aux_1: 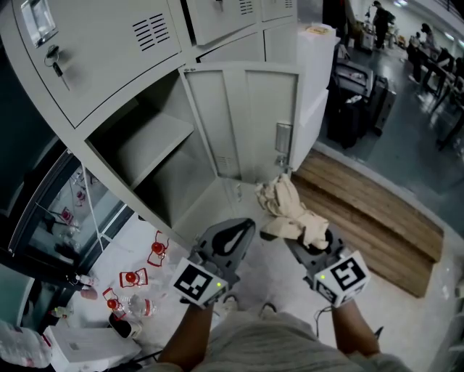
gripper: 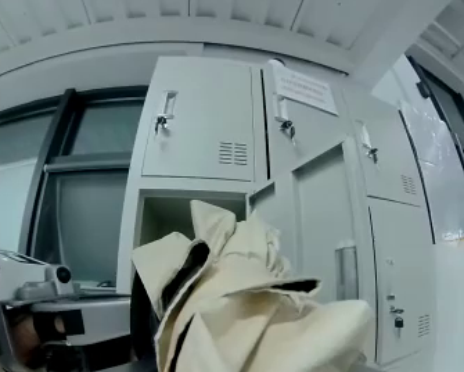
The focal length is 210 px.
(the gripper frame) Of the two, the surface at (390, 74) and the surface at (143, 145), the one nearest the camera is the surface at (143, 145).
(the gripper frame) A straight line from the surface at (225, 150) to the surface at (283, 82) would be 28.6 cm long.
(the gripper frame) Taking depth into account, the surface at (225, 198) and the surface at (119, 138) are 122.6 cm apart.
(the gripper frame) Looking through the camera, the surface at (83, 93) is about 144.3 cm away.
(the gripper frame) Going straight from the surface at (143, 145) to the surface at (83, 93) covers 146.6 cm.
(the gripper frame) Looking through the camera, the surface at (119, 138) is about 138.7 cm away.
